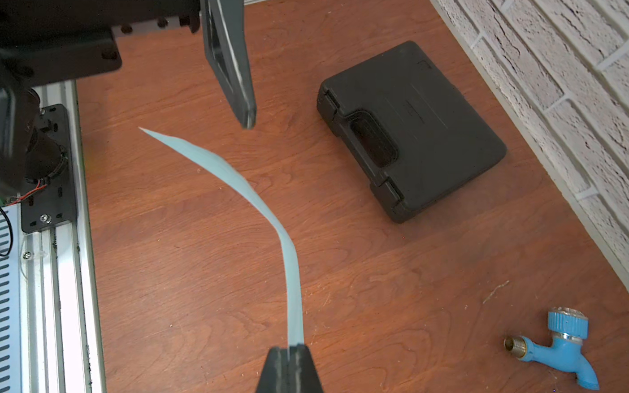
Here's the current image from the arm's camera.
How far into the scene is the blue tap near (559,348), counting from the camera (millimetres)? 409
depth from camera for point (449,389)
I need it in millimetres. 402
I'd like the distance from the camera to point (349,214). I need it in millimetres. 465
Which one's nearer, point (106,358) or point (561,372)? point (106,358)
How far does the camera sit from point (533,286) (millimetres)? 461
